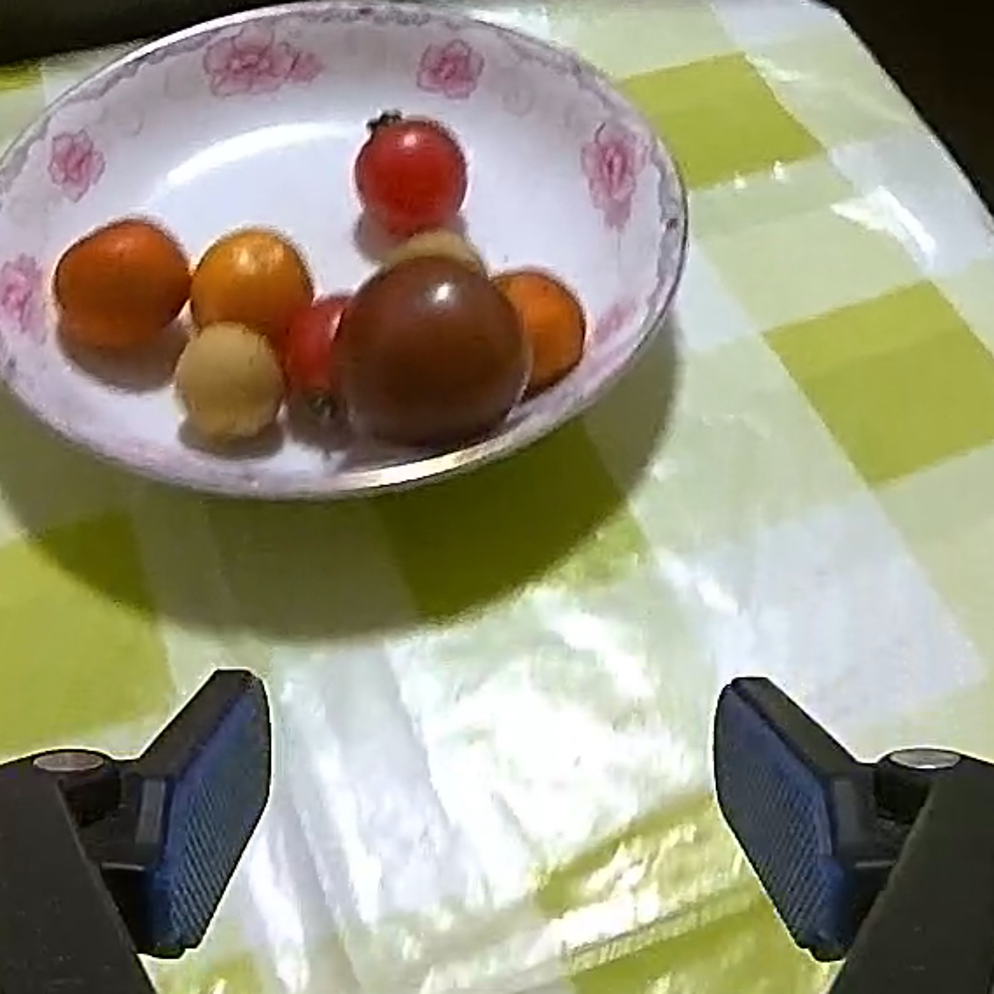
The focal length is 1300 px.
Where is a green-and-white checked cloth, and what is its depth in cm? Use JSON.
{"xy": [867, 485], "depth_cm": 29.6}
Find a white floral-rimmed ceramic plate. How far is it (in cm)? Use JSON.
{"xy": [235, 121], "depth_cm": 36.5}
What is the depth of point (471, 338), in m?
0.26
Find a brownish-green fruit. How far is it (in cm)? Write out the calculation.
Location: (429, 343)
Edges: (335, 352), (527, 352)
Apparent size = 527 − 335 = 192 px
True size ≈ 4.0 cm
Distance = focal length × true size ÷ apparent size = 1300 × 4.0 ÷ 192 = 27.1 cm
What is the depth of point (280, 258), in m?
0.30
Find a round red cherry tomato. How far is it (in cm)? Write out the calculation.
Location: (410, 170)
Edges: (356, 166), (466, 188)
Apparent size = √((466 − 356)² + (188 − 166)²) = 112 px
True size ≈ 2.9 cm
Distance = focal length × true size ÷ apparent size = 1300 × 2.9 ÷ 112 = 33.7 cm
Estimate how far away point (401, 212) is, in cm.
33.2
